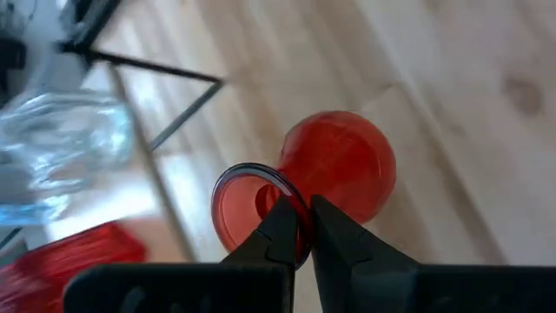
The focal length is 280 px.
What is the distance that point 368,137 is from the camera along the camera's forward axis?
136 millimetres

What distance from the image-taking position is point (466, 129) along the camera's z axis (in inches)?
9.08

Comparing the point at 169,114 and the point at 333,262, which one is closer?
the point at 333,262

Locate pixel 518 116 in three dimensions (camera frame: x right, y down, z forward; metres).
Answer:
(0.183, -0.033, 0.213)

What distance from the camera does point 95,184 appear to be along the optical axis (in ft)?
0.830

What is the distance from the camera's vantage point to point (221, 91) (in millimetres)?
362

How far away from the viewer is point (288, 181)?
0.333 ft

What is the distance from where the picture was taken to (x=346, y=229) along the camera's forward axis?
75 mm

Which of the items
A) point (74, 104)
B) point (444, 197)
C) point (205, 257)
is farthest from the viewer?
point (205, 257)

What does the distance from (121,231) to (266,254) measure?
0.698 ft

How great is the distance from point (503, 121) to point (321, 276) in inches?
8.71

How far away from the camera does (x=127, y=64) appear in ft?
0.820

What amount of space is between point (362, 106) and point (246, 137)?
0.145 metres

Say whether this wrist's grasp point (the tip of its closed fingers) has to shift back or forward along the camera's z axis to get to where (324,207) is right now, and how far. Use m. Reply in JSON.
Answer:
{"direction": "back", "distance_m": 0.018}

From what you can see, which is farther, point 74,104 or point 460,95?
point 460,95

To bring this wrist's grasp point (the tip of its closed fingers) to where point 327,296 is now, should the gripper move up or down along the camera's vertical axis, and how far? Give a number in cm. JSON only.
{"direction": "down", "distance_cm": 1.9}

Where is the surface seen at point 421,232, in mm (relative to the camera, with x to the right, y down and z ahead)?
(129, 66, 254)

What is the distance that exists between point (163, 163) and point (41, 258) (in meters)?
0.246

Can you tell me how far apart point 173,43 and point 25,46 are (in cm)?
348.0

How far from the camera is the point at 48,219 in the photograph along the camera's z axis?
0.916ft

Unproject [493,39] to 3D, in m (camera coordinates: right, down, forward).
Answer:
(0.167, -0.094, 0.218)

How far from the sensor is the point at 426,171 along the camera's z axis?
24.8 centimetres

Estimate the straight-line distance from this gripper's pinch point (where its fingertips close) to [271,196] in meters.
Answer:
0.017

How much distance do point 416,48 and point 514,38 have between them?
6.8cm

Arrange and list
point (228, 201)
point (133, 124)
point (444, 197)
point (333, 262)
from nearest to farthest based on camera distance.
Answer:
point (333, 262), point (228, 201), point (133, 124), point (444, 197)

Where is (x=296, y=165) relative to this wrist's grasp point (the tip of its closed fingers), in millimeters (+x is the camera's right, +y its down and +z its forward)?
(-3, -16, 8)
